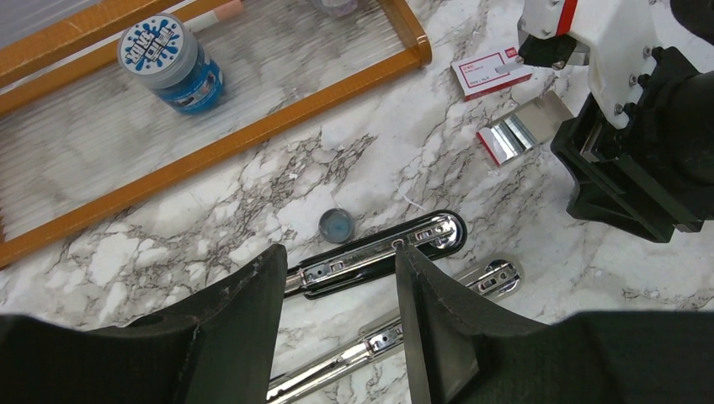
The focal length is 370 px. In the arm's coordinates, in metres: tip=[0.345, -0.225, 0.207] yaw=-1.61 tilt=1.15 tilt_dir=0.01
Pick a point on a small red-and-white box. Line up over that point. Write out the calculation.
Small red-and-white box: at (482, 80)
Going straight down, the gripper lands at: (374, 283)
Error right in the picture ≈ 0.109 m
Error up in the picture ≈ 0.190 m
Picture right, in the arm's axes = (cos(yaw), sin(yaw)) = (cos(-1.61), sin(-1.61)) = (-0.039, -0.999)
Picture up, in the arm's axes = (-sin(yaw), cos(yaw)) = (0.999, -0.039)
Move = error right × picture right + error up × picture up = 0.109 × (-0.039, -0.999) + 0.190 × (0.999, -0.039) = (0.186, -0.116) m
Goal = tip + move = (0.345, -0.225) + (0.186, -0.116) = (0.531, -0.341) m
Distance to move = √(0.186² + (-0.116)²) = 0.219 m
Already lined up (within 0.02 m)? 0.219 ≥ 0.02, so no
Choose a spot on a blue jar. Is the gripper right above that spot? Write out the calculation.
Blue jar: at (162, 55)
Going straight down, the gripper lands at: (374, 283)
Error right in the picture ≈ -0.171 m
Error up in the picture ≈ 0.185 m
Picture right, in the arm's axes = (cos(yaw), sin(yaw)) = (cos(-1.61), sin(-1.61)) = (-0.039, -0.999)
Picture up, in the arm's axes = (-sin(yaw), cos(yaw)) = (0.999, -0.039)
Move = error right × picture right + error up × picture up = -0.171 × (-0.039, -0.999) + 0.185 × (0.999, -0.039) = (0.191, 0.164) m
Goal = tip + move = (0.345, -0.225) + (0.191, 0.164) = (0.536, -0.061) m
Distance to move = √(0.191² + 0.164²) = 0.252 m
Lined up (within 0.02 m)? 0.252 ≥ 0.02, so no
